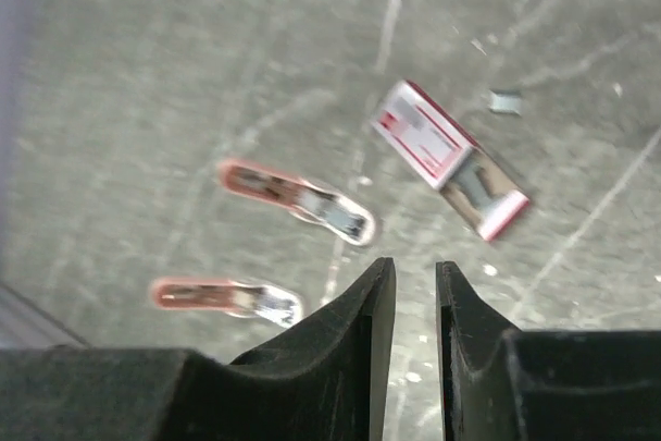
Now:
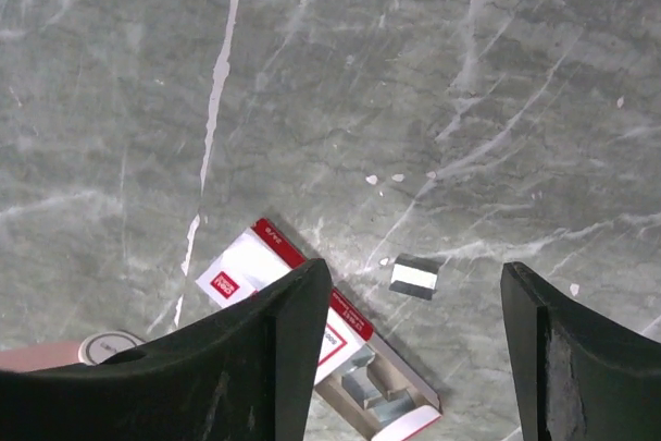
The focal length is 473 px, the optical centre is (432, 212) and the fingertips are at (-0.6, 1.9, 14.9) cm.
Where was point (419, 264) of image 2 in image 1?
[508, 92]
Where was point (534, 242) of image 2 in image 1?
[583, 59]
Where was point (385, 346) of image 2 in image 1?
[488, 161]
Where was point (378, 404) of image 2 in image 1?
[483, 201]
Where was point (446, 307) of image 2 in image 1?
[528, 122]
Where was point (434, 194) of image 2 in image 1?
[515, 43]
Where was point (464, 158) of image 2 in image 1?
[532, 16]
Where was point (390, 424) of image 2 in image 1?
[491, 214]
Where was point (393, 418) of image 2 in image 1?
[493, 210]
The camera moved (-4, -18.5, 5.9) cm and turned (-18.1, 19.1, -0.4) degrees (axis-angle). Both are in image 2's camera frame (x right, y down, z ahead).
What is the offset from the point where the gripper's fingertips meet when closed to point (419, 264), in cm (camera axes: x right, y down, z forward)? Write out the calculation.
Same point in image 1: (508, 92)
Lens distortion: small
Without the rotation = (508, 92) rotated by (18.1, -19.1, 0.4) degrees = (348, -89)
Disparity in y = -89 - 264 = -353 px
Pixels from centre = -89 - 212 = -301 px
Depth = (focal length · move down - pixels from centre · move ahead) / disparity = (473 · (-18.5) - (-301) · 5.9) / (-353) = (-8750.5 - (-1775.9)) / (-353) = -6974.6 / (-353) = 19.8 cm
Right of the camera = (x - centre x) · depth / focal length = (419 - 432) · 19.8 / 473 = -0.5 cm
Down from the camera = (y - centre y) · depth / focal length = (264 - 212) · 19.8 / 473 = 2.2 cm
From the fingertips = (right, down, depth) - fingertips = (-0.5, 2.2, 19.8) - (-0.6, 1.9, 14.9) = (0.1, 0.3, 4.9) cm
Between the fingers? no
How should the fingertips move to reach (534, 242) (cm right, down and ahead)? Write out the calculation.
Same point in image 1: (583, 59)
Lens distortion: small
Without the rotation = (583, 59) rotated by (18.1, -19.1, 0.4) degrees = (432, -118)
Disparity in y = -118 - 242 = -360 px
Pixels from centre = -118 - 212 = -330 px
Depth = (focal length · move down - pixels from centre · move ahead) / disparity = (473 · (-18.5) - (-330) · 5.9) / (-360) = (-8750.5 - (-1947)) / (-360) = -6803.5 / (-360) = 18.9 cm
Right of the camera = (x - centre x) · depth / focal length = (534 - 432) · 18.9 / 473 = 4.1 cm
Down from the camera = (y - centre y) · depth / focal length = (242 - 212) · 18.9 / 473 = 1.2 cm
From the fingertips = (right, down, depth) - fingertips = (4.1, 1.2, 18.9) - (-0.6, 1.9, 14.9) = (4.7, -0.7, 4.0) cm
Between the fingers? no
